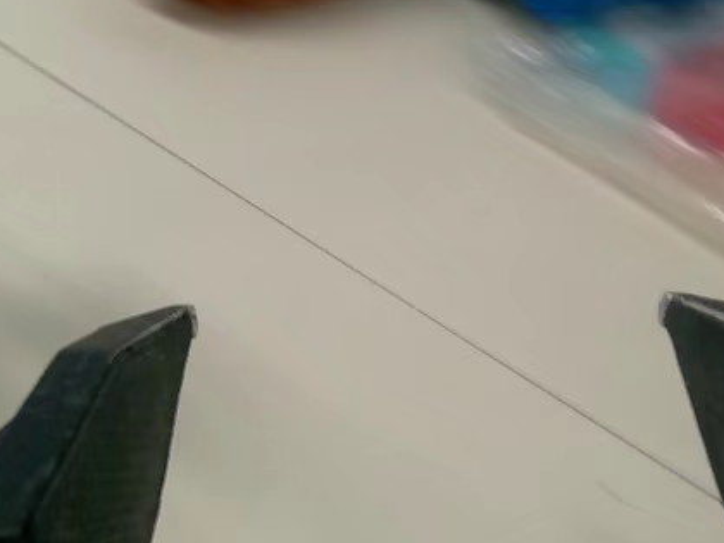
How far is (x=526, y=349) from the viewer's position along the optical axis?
12.32 inches

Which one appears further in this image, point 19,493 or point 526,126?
point 526,126

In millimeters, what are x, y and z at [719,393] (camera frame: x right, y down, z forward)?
(47, 16, 86)

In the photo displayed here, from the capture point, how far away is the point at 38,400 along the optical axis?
0.227 feet

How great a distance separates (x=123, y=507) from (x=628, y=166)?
1.287 ft

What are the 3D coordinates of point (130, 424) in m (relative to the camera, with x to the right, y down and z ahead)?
(-0.026, 0.017, 0.077)

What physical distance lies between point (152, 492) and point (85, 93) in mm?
478

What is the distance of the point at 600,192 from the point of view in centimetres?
39.3

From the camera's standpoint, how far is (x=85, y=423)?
66 mm

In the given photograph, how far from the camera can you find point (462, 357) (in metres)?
0.312

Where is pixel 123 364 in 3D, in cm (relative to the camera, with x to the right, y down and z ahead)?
(-2.7, 1.0, 7.6)

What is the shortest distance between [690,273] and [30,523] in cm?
35.0

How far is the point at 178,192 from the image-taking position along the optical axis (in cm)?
40.9

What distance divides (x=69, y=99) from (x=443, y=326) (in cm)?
34.7

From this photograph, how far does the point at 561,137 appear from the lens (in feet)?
1.411

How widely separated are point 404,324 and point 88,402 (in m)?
0.264

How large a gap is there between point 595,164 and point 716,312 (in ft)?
1.129

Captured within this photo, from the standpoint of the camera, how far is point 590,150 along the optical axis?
0.418 m

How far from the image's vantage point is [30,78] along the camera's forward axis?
1.716 ft
